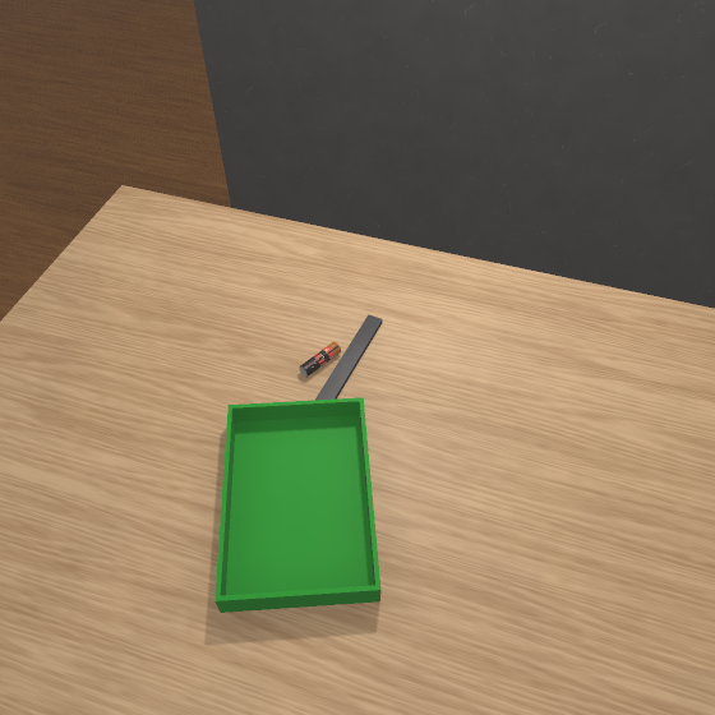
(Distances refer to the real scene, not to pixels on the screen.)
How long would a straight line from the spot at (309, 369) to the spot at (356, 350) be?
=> 6 cm
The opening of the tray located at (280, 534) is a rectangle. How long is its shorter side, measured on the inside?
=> 13 cm
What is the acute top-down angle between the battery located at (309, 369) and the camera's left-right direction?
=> 45°
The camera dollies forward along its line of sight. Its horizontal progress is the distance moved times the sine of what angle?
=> 39°
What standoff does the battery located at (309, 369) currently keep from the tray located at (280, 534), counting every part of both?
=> 5 cm
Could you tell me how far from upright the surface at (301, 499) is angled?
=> 90°
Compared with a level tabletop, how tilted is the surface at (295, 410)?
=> 88°
